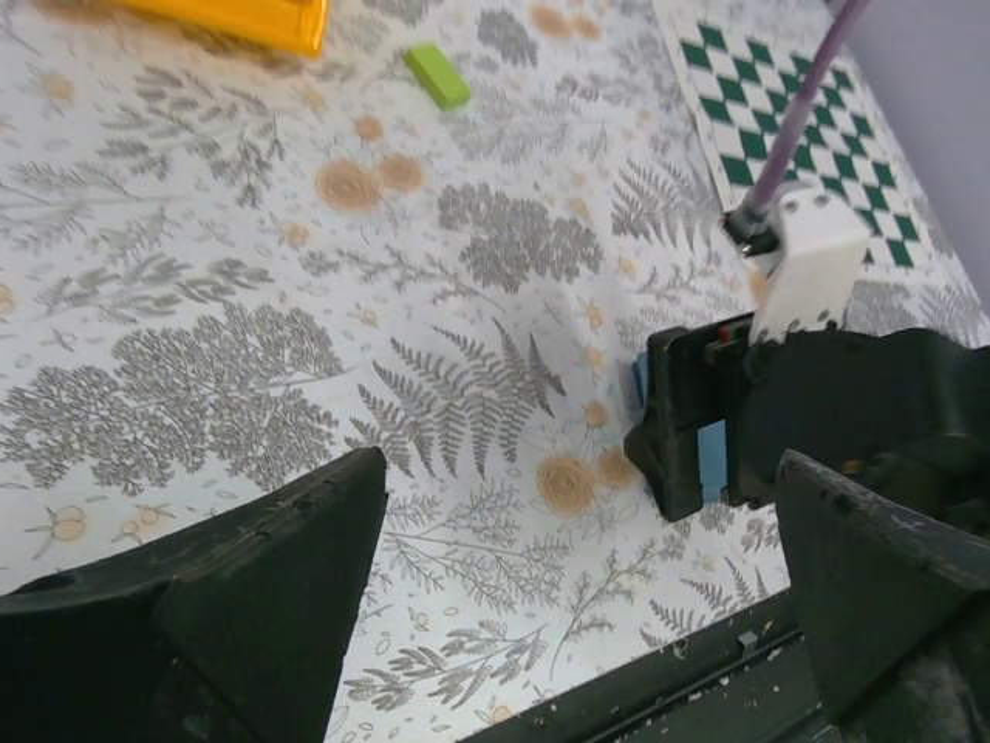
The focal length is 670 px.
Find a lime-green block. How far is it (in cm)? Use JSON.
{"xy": [429, 62], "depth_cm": 49.2}
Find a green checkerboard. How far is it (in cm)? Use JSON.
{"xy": [743, 76], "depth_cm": 72.8}
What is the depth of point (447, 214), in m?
0.461
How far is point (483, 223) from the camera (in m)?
0.473
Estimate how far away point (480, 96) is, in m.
0.520
